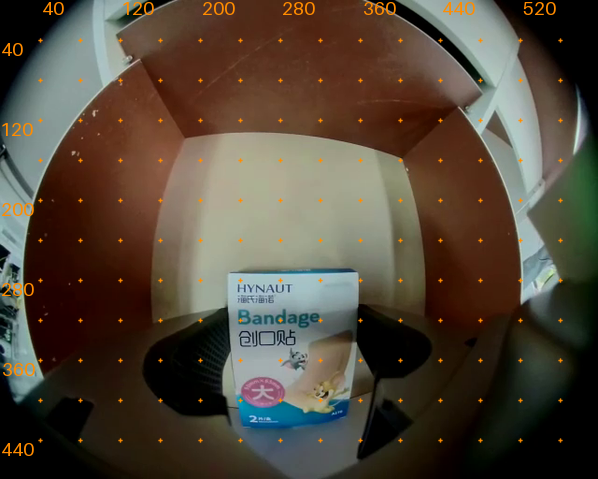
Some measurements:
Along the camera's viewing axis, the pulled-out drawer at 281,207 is 113 millimetres out.
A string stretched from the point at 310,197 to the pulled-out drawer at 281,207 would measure 26 millimetres.
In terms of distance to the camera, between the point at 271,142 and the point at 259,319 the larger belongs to the point at 271,142.
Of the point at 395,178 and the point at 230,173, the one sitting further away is the point at 395,178.
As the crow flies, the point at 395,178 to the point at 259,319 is 195 millimetres.
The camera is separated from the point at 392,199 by 129 millimetres.
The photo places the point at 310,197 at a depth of 117 millimetres.
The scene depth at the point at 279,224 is 110 millimetres.
